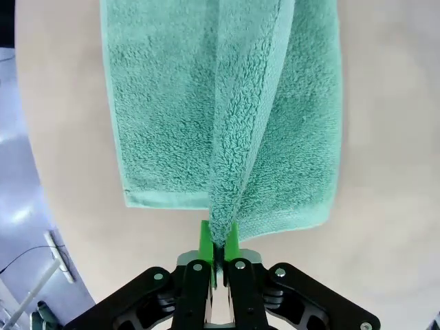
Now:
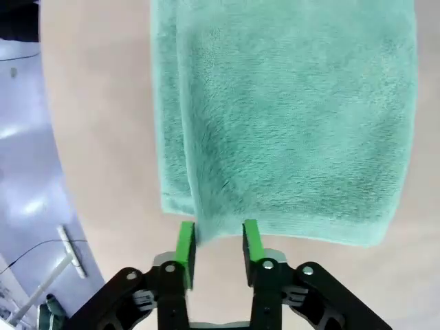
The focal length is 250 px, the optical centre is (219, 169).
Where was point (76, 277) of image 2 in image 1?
[65, 282]
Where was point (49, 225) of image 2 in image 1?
[37, 231]
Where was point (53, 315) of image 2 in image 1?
[45, 323]
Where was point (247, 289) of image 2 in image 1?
hidden
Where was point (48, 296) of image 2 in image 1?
[39, 303]
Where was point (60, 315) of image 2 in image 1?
[53, 322]
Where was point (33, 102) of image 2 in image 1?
[17, 111]
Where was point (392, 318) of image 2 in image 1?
hidden
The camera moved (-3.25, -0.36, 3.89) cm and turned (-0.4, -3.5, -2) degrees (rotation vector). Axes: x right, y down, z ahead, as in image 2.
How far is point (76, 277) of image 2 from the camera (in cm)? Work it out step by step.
Match in image 1: (65, 282)
Lens distortion: too large to triangulate
Estimated depth ≈ 175.7 cm
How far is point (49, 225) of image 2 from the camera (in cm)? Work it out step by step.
Match in image 1: (37, 231)
Lens distortion: too large to triangulate
Estimated depth ≈ 156.5 cm
